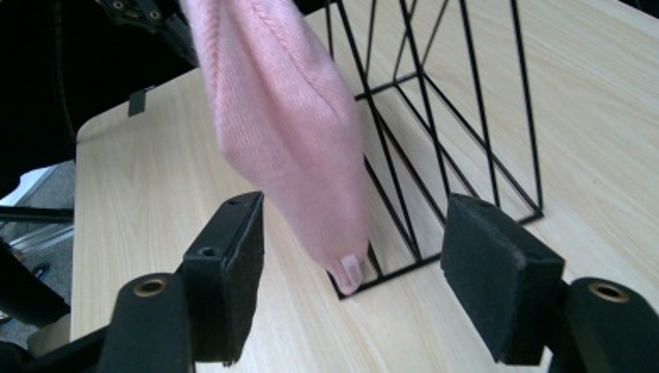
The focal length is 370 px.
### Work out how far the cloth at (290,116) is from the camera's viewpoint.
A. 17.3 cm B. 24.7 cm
A.

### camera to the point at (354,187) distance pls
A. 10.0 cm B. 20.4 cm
B.

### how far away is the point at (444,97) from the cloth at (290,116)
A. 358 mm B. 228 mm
B.

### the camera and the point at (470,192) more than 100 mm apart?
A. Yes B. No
A.

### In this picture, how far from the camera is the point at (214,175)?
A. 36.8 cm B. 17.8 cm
A.

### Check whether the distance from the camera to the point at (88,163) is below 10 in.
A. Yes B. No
B.

